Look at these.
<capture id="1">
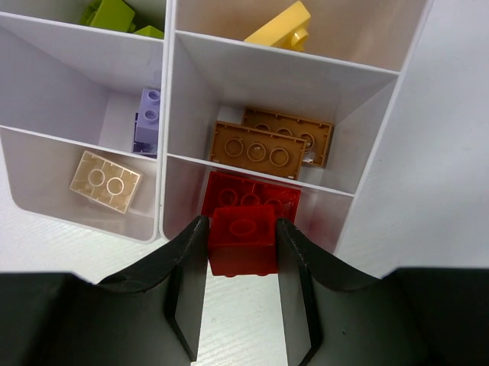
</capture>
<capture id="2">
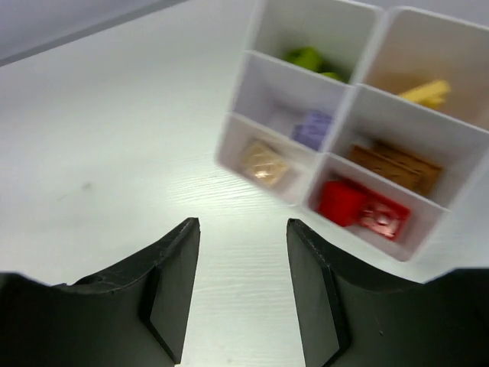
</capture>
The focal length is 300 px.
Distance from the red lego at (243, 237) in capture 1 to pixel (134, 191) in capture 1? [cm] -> Somewhere around 12.1 centimeters.
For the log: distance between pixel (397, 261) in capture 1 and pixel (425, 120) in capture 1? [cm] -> I'd say 10.6 centimeters.
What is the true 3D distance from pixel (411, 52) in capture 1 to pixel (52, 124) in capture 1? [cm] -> About 20.2 centimeters apart.
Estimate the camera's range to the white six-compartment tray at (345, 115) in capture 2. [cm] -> About 22.5 centimeters from the camera.
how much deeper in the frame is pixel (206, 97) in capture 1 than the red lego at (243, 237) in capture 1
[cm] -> About 5.7 centimeters further away.
